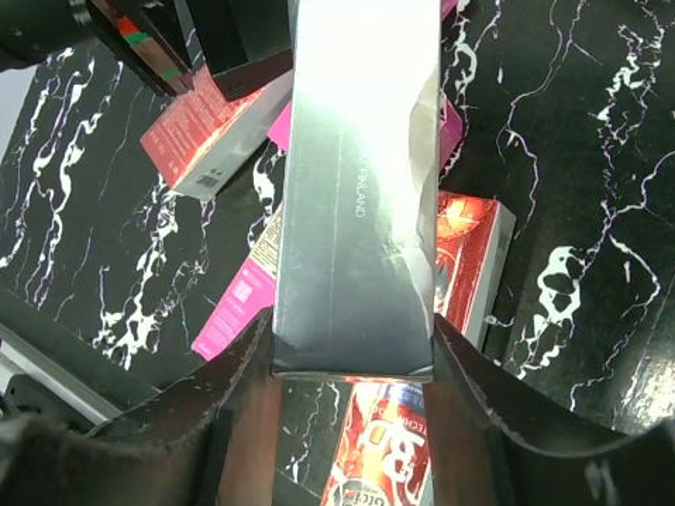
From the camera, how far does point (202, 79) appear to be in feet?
1.299

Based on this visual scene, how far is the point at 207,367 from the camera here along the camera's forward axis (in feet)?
0.341

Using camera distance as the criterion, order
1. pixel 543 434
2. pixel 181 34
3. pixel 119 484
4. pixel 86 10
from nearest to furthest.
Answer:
pixel 119 484 < pixel 543 434 < pixel 86 10 < pixel 181 34

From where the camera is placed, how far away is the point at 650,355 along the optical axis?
0.278m

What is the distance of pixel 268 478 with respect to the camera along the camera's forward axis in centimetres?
10.4

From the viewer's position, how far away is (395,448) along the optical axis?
0.295 metres

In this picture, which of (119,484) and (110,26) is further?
(110,26)

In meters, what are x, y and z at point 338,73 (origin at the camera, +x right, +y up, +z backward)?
(0.000, 0.046, -0.141)

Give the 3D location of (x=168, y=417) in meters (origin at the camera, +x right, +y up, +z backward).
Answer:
(-0.024, -0.024, -0.080)

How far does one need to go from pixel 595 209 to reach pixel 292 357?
238 mm

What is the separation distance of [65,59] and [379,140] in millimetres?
513

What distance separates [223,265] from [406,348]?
0.308m

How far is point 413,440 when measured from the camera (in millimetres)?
291

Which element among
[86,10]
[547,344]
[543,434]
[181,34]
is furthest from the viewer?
[547,344]

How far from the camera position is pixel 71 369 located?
48.0cm

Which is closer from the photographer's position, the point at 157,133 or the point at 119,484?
the point at 119,484

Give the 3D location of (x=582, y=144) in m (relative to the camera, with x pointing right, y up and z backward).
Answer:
(0.140, 0.062, -0.309)

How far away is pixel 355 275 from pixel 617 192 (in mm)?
229

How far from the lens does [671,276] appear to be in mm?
278

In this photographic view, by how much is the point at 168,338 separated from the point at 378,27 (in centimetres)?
34.2

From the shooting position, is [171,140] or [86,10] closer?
[86,10]

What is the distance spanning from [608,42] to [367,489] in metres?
0.287

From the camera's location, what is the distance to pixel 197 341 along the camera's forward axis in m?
0.374
